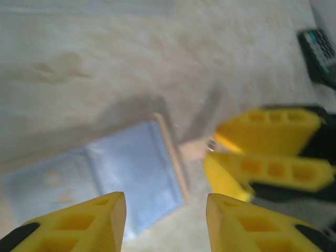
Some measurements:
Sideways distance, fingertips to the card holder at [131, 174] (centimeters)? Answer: left by 3.2
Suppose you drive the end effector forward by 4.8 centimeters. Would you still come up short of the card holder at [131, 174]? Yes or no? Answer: Yes.
